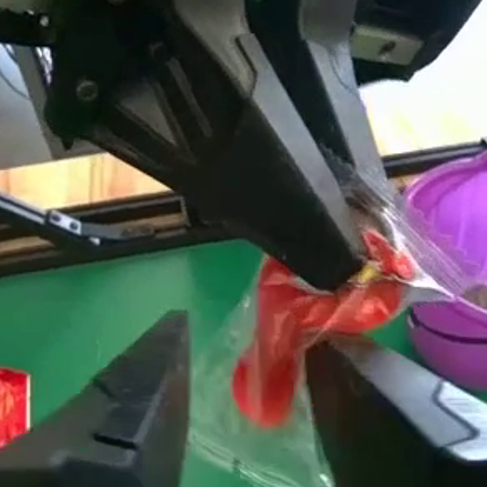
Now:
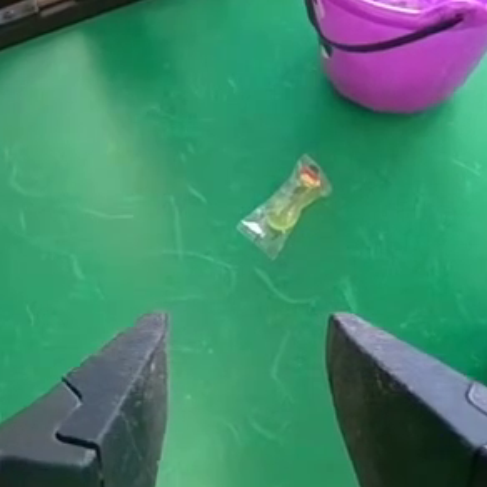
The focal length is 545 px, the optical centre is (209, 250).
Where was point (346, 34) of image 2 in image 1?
[437, 321]
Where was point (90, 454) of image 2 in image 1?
on the gripper
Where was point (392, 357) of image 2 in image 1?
on the gripper
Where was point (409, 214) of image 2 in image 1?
out of view
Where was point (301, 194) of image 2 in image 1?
hidden
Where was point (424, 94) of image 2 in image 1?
out of view
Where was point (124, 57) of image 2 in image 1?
[220, 285]
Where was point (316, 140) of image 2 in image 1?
hidden
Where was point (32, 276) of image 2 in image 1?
hidden
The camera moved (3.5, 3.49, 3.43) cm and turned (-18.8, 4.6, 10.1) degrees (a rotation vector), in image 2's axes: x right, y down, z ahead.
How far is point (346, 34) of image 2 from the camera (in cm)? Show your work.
Same point in image 1: (437, 321)
Lens distortion: small
With the camera's turn undone = (437, 321) rotated by (18.8, -4.6, -10.1) degrees = (385, 104)
Disparity in y = 104 - 34 = 70 px
Pixels from centre = 104 - 250 = -146 px
Depth = (focal length * move down - pixels from centre * move ahead) / disparity = (545 * 3.49 - (-146) * 3.43) / 70 = (1902.05 - (-500.78)) / 70 = 2402.83 / 70 = 34.3 cm
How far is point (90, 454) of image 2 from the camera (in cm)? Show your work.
Same point in image 1: it moves with the camera, so can't triangulate
Depth ≈ 5.7 cm
